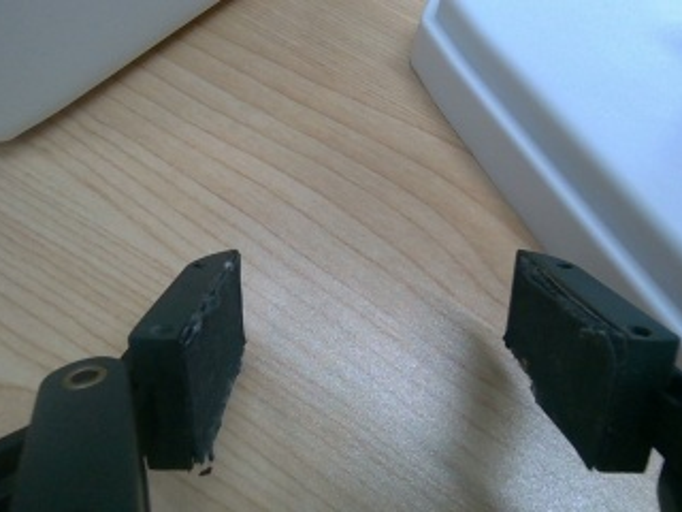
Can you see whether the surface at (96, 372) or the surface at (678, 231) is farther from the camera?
The surface at (678, 231)
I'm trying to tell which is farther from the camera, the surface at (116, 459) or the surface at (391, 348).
The surface at (391, 348)
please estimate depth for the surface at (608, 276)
Approximately 11 centimeters
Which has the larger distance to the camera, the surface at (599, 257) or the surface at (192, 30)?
The surface at (192, 30)
